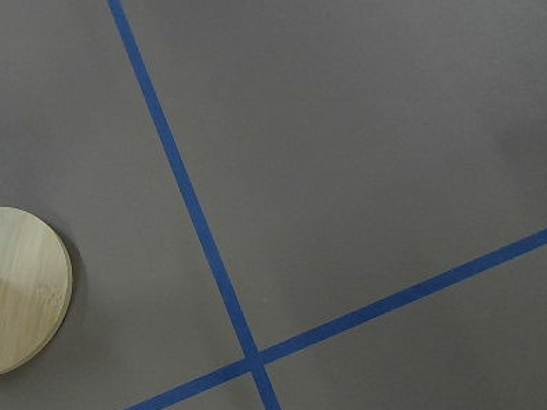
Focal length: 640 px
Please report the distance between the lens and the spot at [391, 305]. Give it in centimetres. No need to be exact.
45 centimetres
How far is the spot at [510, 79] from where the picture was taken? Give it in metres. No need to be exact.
0.50 metres
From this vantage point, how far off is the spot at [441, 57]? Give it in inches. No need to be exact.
20 inches
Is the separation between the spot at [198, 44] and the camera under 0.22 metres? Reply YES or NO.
NO
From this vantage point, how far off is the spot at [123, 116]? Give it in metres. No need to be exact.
0.52 metres
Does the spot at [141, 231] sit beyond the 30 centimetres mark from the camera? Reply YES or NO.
YES
